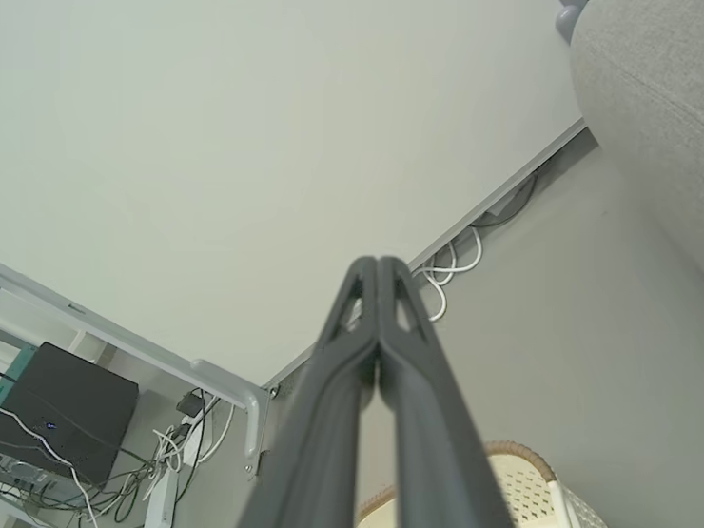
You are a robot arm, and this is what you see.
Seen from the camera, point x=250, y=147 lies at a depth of 0.75m.
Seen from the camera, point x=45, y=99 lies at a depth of 0.69m.
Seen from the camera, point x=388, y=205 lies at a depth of 0.82m.
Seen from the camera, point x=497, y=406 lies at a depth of 0.66m.
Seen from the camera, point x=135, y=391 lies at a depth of 2.28m.
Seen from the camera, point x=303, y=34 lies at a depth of 0.65m.
